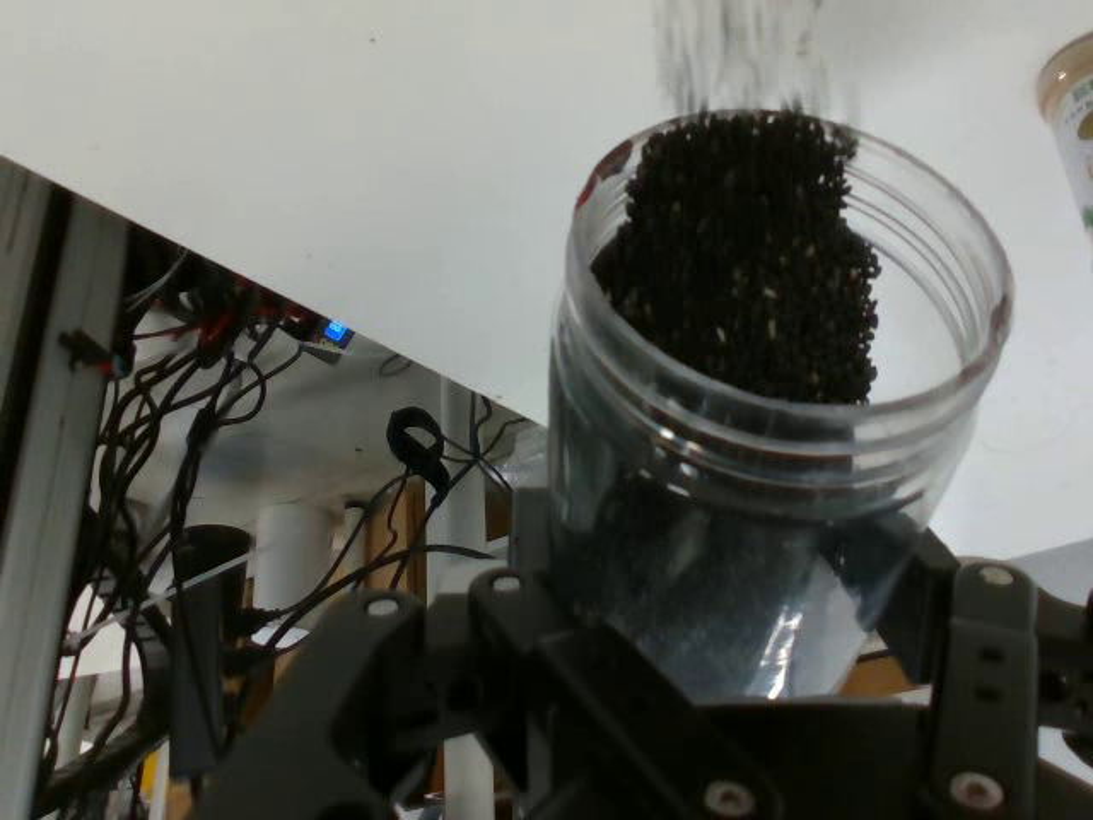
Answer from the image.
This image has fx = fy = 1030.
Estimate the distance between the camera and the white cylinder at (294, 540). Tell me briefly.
76.3 inches from the camera.
